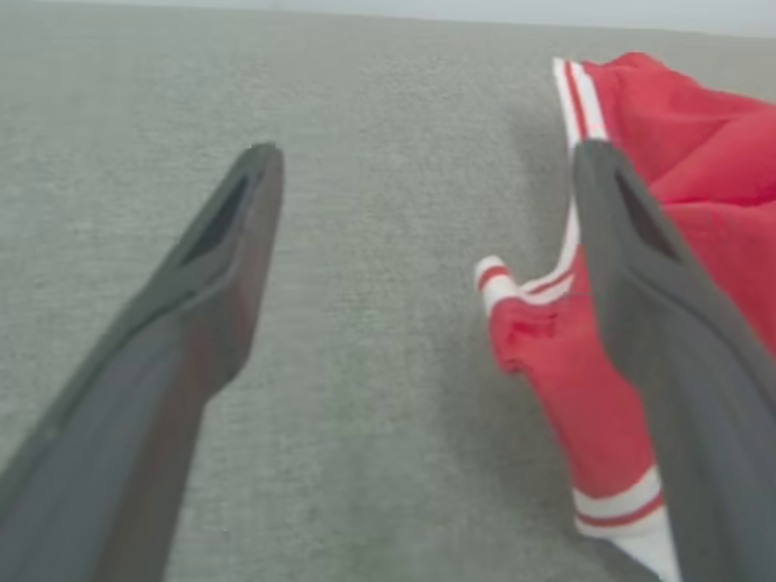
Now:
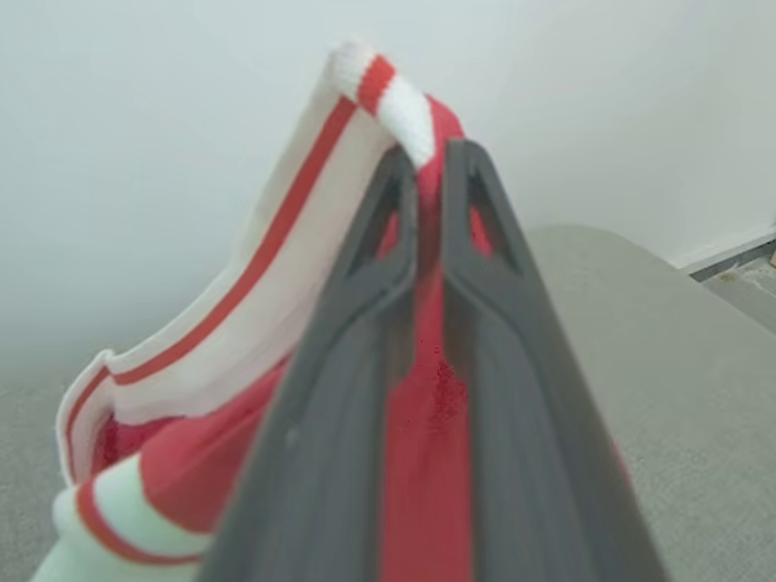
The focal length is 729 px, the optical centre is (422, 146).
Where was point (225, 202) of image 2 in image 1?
out of view
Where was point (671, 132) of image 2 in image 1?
out of view
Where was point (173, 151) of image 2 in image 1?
out of view
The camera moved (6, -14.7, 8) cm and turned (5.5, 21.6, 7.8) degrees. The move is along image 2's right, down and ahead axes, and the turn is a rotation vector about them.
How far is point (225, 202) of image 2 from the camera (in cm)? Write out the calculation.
In image 1: out of view, so can't triangulate
Depth ≈ 58.6 cm
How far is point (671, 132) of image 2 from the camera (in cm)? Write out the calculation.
In image 1: out of view, so can't triangulate
Depth ≈ 96.0 cm
